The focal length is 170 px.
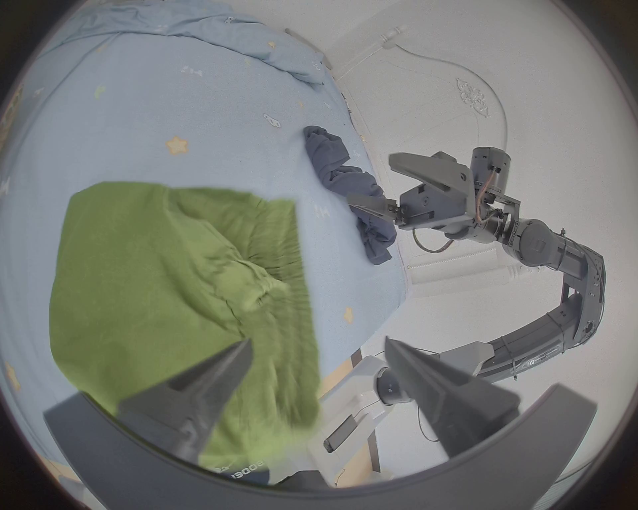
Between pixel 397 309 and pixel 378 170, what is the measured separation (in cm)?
61.7

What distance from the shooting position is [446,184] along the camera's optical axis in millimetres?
112

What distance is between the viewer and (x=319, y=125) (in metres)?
0.484

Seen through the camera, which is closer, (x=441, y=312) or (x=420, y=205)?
(x=420, y=205)

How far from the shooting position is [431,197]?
0.164 metres

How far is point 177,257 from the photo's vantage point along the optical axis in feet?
0.545

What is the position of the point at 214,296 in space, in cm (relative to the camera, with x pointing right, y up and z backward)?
(-12.8, -5.1, -19.0)

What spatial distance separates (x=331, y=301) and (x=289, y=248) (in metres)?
0.142

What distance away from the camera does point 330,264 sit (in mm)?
367

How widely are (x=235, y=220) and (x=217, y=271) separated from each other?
7.9 centimetres

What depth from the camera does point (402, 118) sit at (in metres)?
0.611

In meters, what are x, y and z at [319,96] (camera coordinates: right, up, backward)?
(0.001, 0.654, -0.554)

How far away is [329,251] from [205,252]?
0.245 meters

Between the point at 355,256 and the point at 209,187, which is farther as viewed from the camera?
the point at 355,256

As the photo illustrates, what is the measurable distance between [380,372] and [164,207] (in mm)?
493

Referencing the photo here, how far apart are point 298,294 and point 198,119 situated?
0.356 m

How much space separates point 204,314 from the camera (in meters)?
0.178

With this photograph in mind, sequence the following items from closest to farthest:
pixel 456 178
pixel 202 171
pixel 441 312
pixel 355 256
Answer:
pixel 456 178
pixel 202 171
pixel 355 256
pixel 441 312

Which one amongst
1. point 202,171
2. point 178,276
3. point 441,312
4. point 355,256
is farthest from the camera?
point 441,312

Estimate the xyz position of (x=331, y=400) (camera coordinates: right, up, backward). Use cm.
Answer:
(2.5, -28.6, -27.5)

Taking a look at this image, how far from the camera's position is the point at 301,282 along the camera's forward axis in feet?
0.964

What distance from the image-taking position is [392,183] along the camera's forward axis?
702mm

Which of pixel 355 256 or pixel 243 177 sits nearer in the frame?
pixel 243 177
